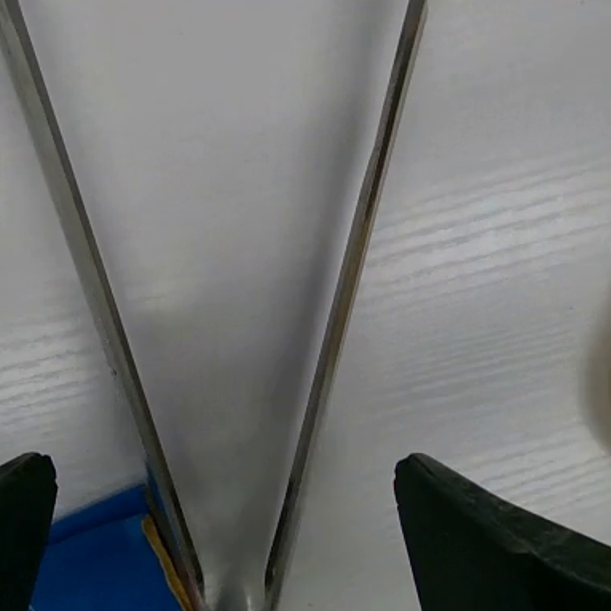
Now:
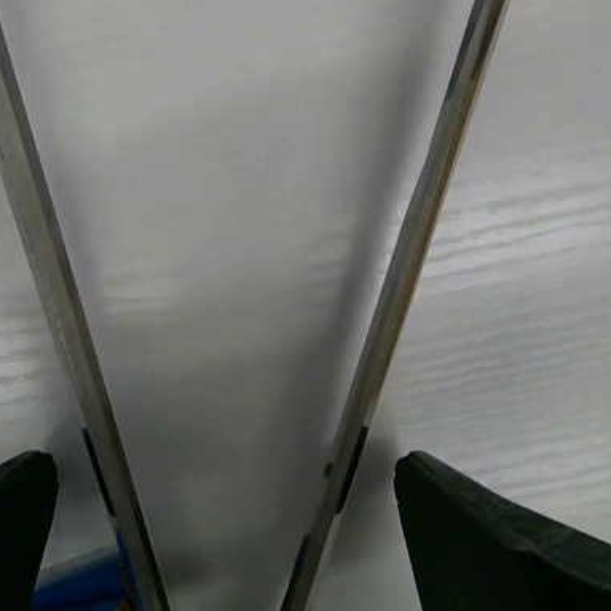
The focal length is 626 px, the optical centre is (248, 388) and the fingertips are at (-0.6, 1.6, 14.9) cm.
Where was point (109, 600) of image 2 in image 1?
[137, 515]
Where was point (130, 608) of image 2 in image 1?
[154, 523]
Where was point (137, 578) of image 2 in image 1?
[161, 499]
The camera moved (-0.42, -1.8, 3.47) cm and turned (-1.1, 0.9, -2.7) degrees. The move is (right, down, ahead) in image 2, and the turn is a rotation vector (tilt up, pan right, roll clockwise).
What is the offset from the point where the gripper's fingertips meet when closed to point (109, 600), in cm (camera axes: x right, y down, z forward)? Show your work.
Same point in image 1: (137, 515)
Lens distortion: small
With the camera's turn undone = (137, 515) rotated by (1.1, -0.9, 2.7) degrees = (122, 497)
Disparity in y = 497 - 600 = -103 px
Pixels from centre = 497 - 388 = 109 px
Depth = (focal length · move down - pixels from centre · move ahead) / disparity = (626 · (-1.8) - 109 · 3.47) / (-103) = (-1126.8 - 378.23) / (-103) = -1505.03 / (-103) = 14.6 cm
Right of the camera = (x - centre x) · depth / focal length = (109 - 248) · 14.6 / 626 = -3.2 cm
Down from the camera = (y - centre y) · depth / focal length = (600 - 388) · 14.6 / 626 = 4.9 cm
Offset = (right, down, depth) - fingertips = (-3.2, 4.9, 14.6) - (-0.6, 1.6, 14.9) = (-2.6, 3.3, -0.3) cm
Would closing now pinch that exact spot? no
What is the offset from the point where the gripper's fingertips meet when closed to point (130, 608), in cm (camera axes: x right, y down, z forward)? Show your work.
Same point in image 1: (154, 523)
Lens distortion: small
With the camera's turn undone = (154, 523) rotated by (1.1, -0.9, 2.7) degrees = (138, 506)
Disparity in y = 506 - 608 = -102 px
Pixels from centre = 506 - 388 = 118 px
Depth = (focal length · move down - pixels from centre · move ahead) / disparity = (626 · (-1.8) - 118 · 3.47) / (-102) = (-1126.8 - 409.46) / (-102) = -1536.26 / (-102) = 15.1 cm
Right of the camera = (x - centre x) · depth / focal length = (130 - 248) · 15.1 / 626 = -2.8 cm
Down from the camera = (y - centre y) · depth / focal length = (608 - 388) · 15.1 / 626 = 5.3 cm
Offset = (right, down, depth) - fingertips = (-2.8, 5.3, 15.1) - (-0.6, 1.6, 14.9) = (-2.2, 3.7, 0.2) cm
Would closing now pinch that exact spot? no
